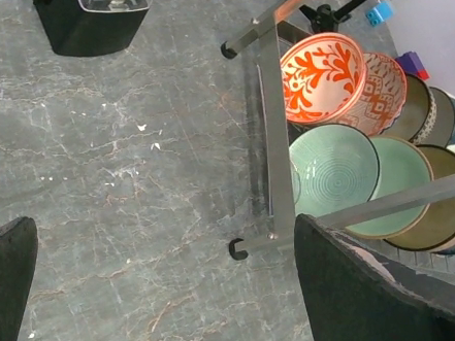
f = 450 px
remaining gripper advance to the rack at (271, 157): 23.5 centimetres
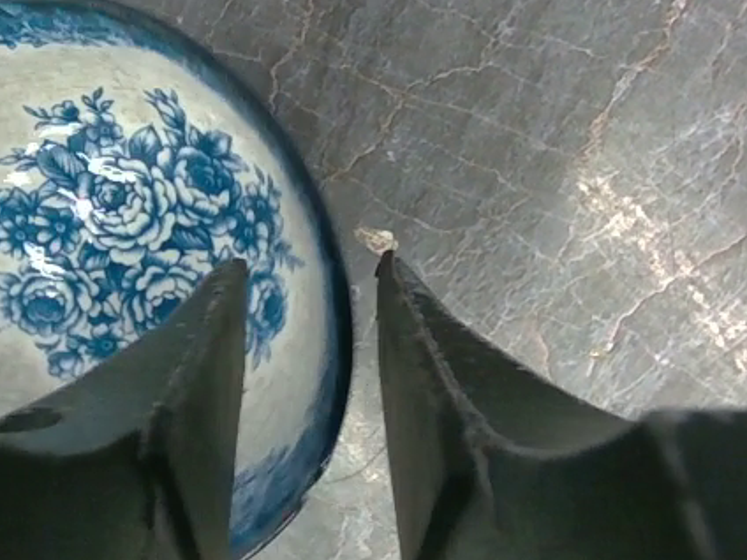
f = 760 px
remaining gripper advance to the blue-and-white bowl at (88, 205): 1.5 centimetres
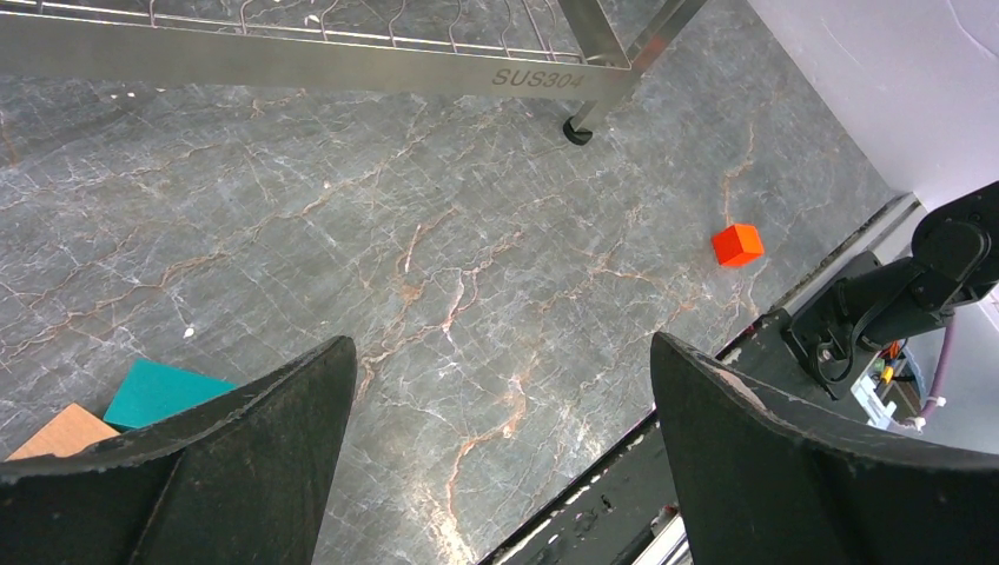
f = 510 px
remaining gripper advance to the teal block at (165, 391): 1.2 centimetres
